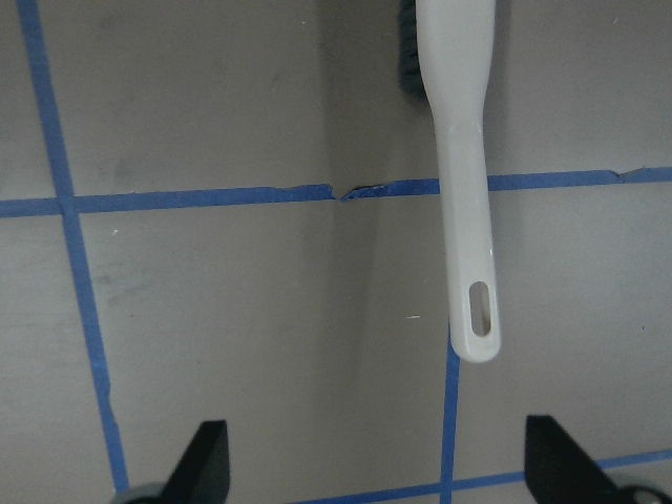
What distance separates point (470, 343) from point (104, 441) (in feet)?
0.918

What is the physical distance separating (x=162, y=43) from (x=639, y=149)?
33.8 cm

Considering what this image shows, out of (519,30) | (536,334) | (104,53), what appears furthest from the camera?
(536,334)

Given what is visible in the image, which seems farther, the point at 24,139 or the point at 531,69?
the point at 531,69

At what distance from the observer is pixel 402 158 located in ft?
1.098

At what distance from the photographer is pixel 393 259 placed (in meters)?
0.354

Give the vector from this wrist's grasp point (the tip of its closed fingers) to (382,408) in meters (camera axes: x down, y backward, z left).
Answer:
(0.067, -0.226, -0.021)

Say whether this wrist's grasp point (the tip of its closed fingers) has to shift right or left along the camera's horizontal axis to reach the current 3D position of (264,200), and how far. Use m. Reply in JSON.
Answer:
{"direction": "left", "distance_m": 0.064}

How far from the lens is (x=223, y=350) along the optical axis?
1.161 ft

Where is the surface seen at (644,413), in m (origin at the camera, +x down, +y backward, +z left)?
(0.143, -0.421, -0.263)

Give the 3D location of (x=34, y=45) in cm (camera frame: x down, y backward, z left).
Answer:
(-12.1, -28.6, 18.3)

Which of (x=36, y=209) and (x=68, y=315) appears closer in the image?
(x=36, y=209)

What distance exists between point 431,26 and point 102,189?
225mm

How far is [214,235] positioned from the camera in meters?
0.331

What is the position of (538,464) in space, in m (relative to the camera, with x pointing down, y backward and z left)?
(0.061, -0.137, -0.055)

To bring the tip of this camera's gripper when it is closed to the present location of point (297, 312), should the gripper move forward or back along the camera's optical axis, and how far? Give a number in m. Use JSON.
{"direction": "forward", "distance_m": 0.194}

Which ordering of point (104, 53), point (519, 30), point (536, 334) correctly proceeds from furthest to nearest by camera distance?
point (536, 334), point (519, 30), point (104, 53)

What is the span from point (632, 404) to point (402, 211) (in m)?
0.272

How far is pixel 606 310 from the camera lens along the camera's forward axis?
388mm

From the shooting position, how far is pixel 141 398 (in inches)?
14.00

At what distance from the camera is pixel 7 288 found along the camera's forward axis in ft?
1.055

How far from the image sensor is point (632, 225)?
371 mm

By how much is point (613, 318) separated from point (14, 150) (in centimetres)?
44.8

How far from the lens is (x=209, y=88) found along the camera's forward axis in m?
0.306

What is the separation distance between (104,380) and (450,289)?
25.4 centimetres

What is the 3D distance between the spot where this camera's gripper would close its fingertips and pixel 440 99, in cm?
18.8

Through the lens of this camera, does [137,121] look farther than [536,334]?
No
